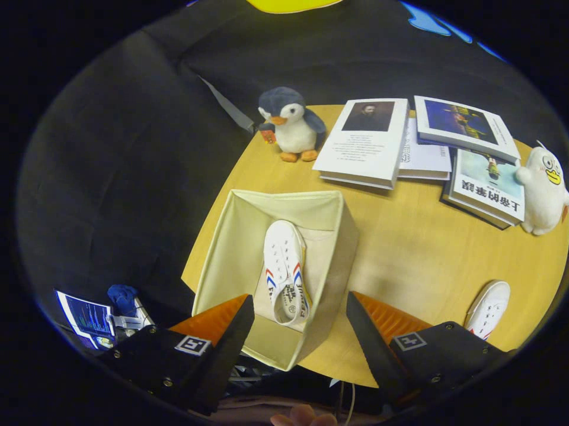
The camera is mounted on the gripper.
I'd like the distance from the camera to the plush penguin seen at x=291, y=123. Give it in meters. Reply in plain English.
The plush penguin seen at x=291, y=123 appears at a camera distance of 0.383m.

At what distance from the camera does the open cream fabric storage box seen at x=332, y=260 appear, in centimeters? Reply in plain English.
Relative to the camera, the open cream fabric storage box seen at x=332, y=260 sits at a depth of 20.0cm.

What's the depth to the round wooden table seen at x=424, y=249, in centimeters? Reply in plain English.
From the viewpoint of this photo, the round wooden table seen at x=424, y=249 is 27.6cm away.

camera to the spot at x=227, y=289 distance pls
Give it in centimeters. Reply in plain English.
Along the camera's viewing axis, the spot at x=227, y=289 is 31.3cm out.

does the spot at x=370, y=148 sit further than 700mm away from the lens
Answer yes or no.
no

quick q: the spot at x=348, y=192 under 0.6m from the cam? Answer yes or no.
yes

